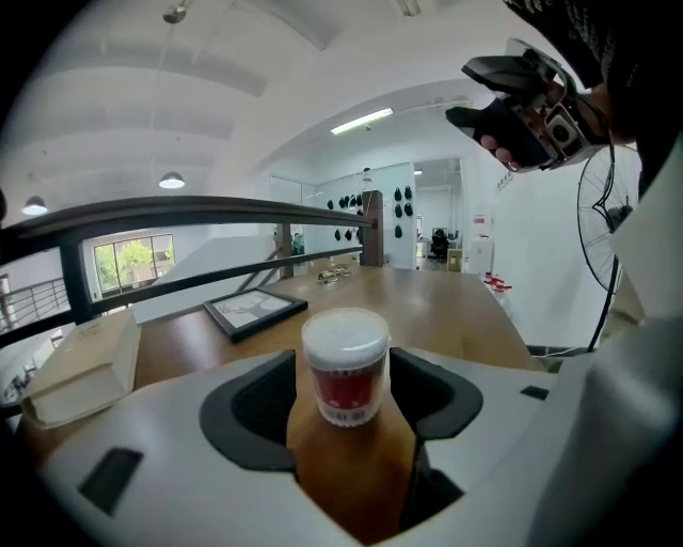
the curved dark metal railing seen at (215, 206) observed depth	37.8 centimeters
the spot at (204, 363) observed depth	14.7 centimeters
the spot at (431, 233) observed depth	596.5 centimeters
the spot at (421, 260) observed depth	588.5 centimeters
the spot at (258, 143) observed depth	201.3 centimeters
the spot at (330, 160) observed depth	353.5 centimeters
